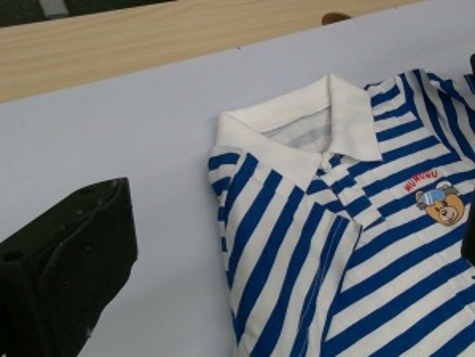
<question>From the camera's angle, does the collar at 302,120 head right if it's pushed at the small bear badge at 440,206?</question>
<answer>yes</answer>
<question>Suppose the collar at 302,120 stays put and the small bear badge at 440,206 gets nudged away from it. Seen from the camera, does the small bear badge at 440,206 slide right or left?</question>
<answer>right</answer>
<question>Suppose the gripper picks items starting from the bottom of the frame and working up. Which of the collar at 302,120 or the small bear badge at 440,206 does it pick second?</question>
<answer>the collar</answer>
